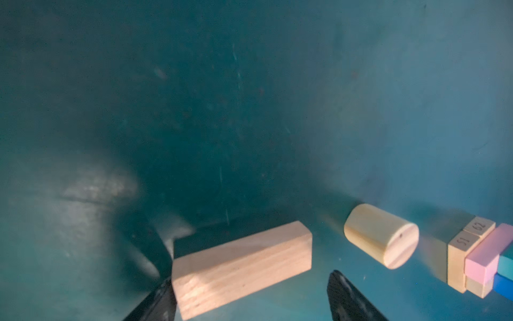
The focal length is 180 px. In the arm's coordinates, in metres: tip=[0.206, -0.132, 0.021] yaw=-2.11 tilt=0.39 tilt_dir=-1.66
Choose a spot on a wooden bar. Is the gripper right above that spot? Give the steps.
Wooden bar: pixel (221, 273)
Going straight down, the gripper lands at: (252, 279)
Gap right in the picture ≈ -0.016 m
Gap up in the picture ≈ 0.013 m
Picture right, in the arm's axes = (cos(yaw), sin(yaw)) = (cos(-2.11), sin(-2.11)) = (-0.513, -0.858)
Picture up, in the arm's axes = (-sin(yaw), cos(yaw)) = (0.858, -0.513)
Move = gap right × picture right + gap up × picture up = -0.016 × (-0.513, -0.858) + 0.013 × (0.858, -0.513) = (0.019, 0.007) m
Goal = tip + move = (0.206, -0.132) + (0.019, 0.007) = (0.225, -0.125) m
Distance to move = √(0.019² + 0.007²) = 0.02025 m
Lined up (within 0.02 m)? 0.02025 ≥ 0.02, so no
